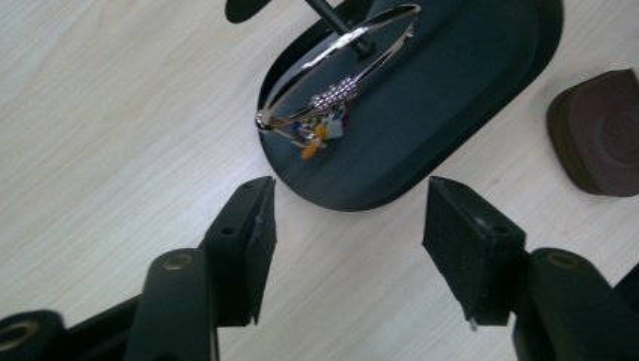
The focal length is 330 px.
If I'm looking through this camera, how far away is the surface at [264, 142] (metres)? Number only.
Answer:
0.284
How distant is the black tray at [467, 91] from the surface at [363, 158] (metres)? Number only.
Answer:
0.116
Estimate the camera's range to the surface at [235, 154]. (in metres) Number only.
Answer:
0.283
